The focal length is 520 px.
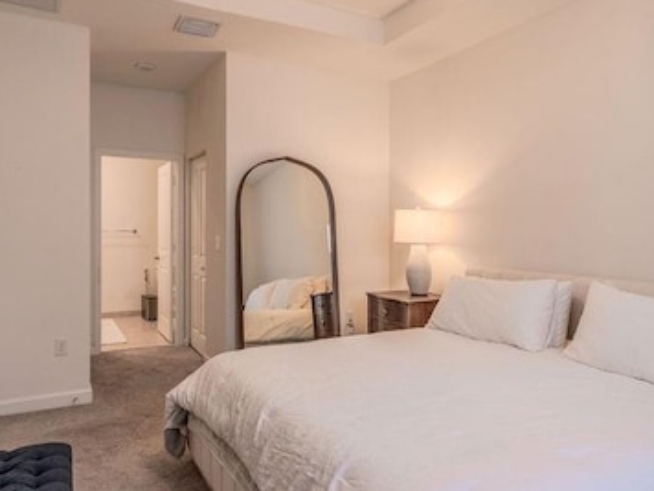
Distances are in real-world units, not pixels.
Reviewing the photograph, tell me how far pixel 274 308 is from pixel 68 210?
5.55ft

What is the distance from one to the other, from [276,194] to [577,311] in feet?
7.86

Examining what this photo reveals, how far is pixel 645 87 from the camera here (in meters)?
2.78

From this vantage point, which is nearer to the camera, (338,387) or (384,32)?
(338,387)

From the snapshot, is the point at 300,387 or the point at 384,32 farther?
the point at 384,32

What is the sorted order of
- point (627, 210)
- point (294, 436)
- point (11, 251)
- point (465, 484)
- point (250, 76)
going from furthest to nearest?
point (250, 76), point (11, 251), point (627, 210), point (294, 436), point (465, 484)

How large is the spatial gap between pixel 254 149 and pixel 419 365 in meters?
2.47

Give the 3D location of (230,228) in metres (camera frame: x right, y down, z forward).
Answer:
(-0.79, -0.14, 4.22)

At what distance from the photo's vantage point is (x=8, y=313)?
344 cm

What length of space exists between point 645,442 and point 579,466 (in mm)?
318

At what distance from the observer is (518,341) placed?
2830 millimetres

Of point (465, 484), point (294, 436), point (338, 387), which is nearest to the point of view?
point (465, 484)

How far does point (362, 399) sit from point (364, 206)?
2.96 metres

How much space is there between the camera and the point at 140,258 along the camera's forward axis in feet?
25.2

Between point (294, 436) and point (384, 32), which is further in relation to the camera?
point (384, 32)

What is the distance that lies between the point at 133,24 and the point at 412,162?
7.92ft

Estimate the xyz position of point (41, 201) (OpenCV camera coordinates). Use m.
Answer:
(-1.95, -0.30, 3.51)

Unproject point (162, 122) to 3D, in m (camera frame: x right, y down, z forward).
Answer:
(-1.71, -1.28, 5.38)

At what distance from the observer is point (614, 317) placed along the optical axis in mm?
2434

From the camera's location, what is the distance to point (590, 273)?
3.05m

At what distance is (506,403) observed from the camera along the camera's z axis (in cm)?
189

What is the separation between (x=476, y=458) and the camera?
1430 millimetres

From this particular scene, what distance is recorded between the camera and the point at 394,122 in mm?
4761
